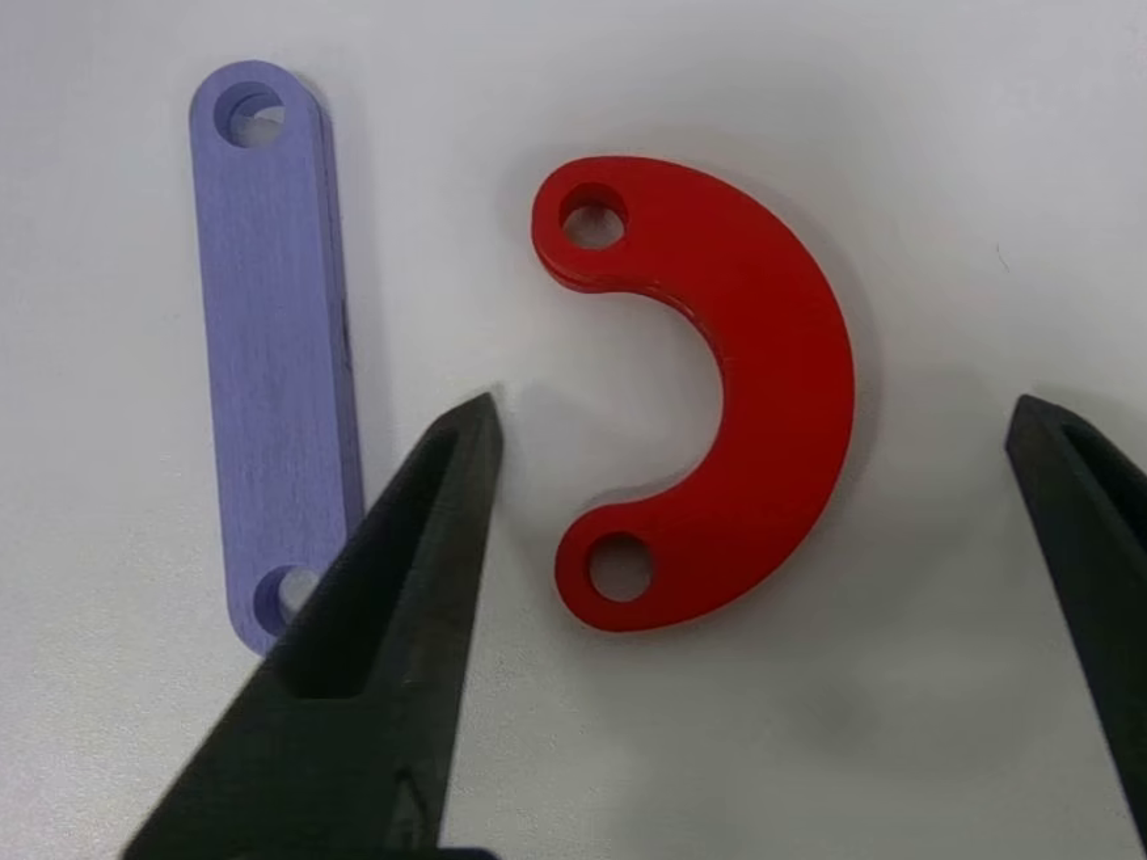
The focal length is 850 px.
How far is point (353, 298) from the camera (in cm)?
13.0
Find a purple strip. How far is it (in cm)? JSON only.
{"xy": [277, 342], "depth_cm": 11.9}
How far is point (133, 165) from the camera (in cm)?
13.3
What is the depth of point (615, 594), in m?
0.124
